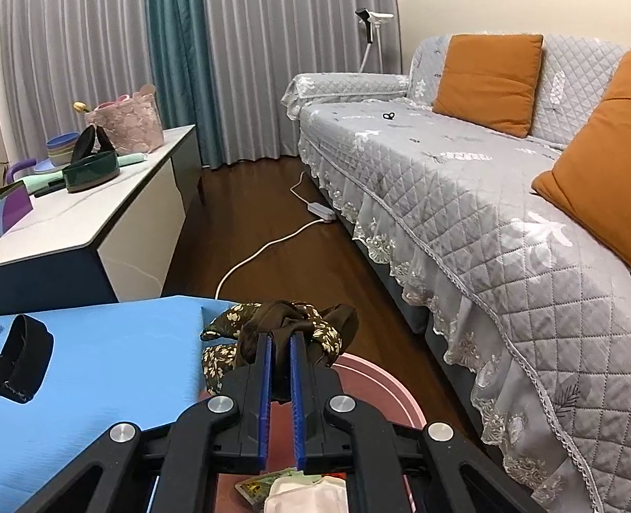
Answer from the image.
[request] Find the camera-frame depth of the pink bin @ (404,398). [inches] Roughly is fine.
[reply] 12
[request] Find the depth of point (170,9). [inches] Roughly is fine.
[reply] 56
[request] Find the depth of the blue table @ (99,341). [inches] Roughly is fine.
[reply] 12
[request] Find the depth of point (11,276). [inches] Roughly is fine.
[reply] 12
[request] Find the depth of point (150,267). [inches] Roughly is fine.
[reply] 22
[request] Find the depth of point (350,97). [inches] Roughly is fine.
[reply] 61
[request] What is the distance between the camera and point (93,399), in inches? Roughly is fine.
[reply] 10
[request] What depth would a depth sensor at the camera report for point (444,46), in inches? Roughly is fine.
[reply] 49
